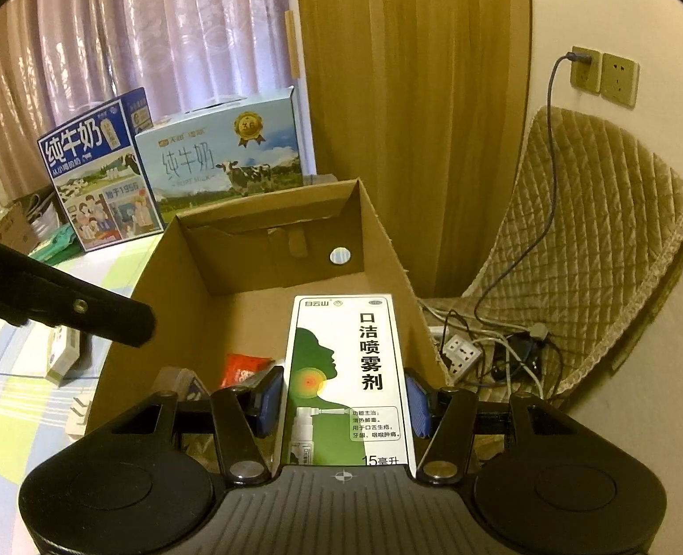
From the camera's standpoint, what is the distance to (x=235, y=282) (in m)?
0.40

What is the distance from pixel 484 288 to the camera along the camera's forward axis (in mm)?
788

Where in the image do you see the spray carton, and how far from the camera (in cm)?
(347, 378), 13.1 cm

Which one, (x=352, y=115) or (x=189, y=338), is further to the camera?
(x=352, y=115)

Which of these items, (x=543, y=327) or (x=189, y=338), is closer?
(x=189, y=338)

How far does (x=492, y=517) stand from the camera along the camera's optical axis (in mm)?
38

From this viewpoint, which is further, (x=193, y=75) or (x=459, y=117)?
(x=193, y=75)

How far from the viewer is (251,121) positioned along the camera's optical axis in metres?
0.46

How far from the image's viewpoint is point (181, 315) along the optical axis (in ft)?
1.03

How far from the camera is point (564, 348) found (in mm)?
511

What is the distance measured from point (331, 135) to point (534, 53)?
51.6 centimetres

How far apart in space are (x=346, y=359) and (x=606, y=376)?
0.65 m

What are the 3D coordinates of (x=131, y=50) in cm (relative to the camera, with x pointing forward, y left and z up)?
(96.8, 91.4, 100.9)

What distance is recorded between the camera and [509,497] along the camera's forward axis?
4.2 cm

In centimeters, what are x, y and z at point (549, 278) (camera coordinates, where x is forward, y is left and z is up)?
(56.3, -41.2, 0.4)

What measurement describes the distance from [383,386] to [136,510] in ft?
0.34

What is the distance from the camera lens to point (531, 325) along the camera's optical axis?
0.62 meters

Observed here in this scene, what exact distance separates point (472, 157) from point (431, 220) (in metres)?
0.19
